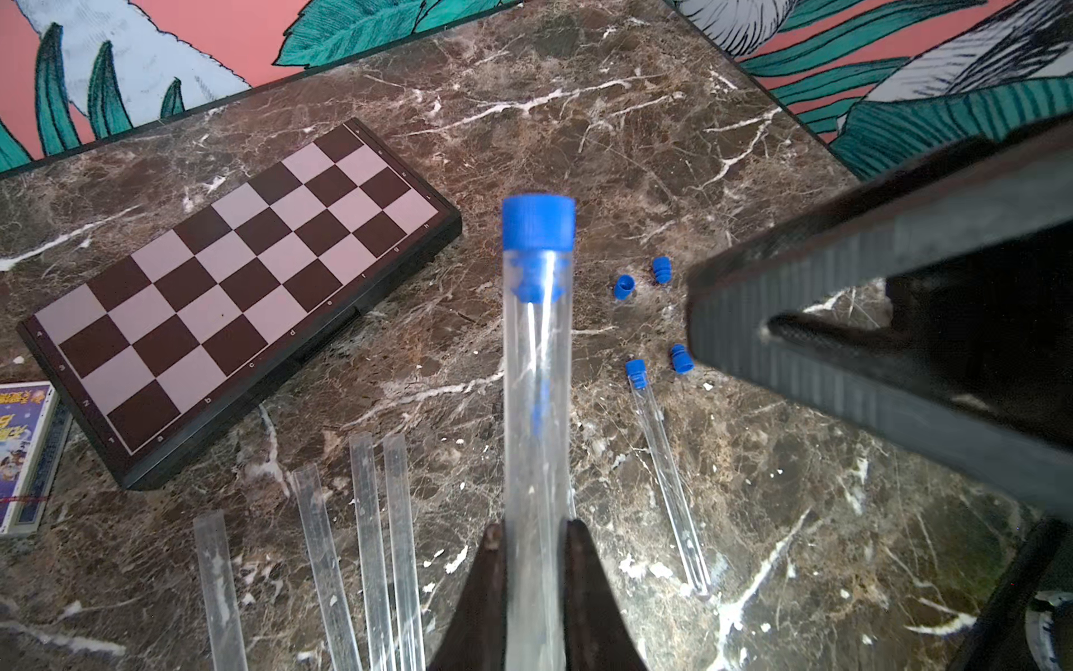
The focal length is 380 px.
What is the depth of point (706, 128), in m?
0.439
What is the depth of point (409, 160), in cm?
37.6
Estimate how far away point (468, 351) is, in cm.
31.0
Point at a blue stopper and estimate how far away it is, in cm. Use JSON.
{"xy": [623, 287], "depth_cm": 33.8}
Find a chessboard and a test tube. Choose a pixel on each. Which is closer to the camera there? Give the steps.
Chessboard: at (165, 343), depth ≈ 26.0 cm
Test tube: at (538, 217), depth ≈ 7.6 cm
Comparison: 7.6 < 26.0
Closer to the camera: test tube
